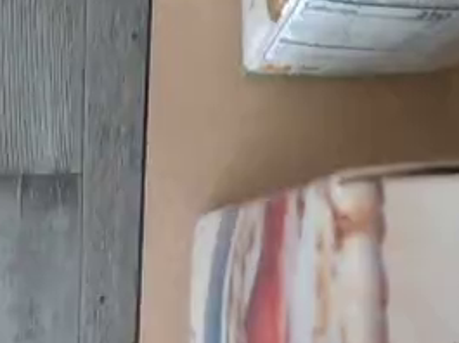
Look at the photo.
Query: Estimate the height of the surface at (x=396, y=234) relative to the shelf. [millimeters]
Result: 205
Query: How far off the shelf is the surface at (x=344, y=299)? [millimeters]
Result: 199
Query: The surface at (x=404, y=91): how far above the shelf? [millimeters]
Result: 0
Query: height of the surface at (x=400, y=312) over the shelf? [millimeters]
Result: 206
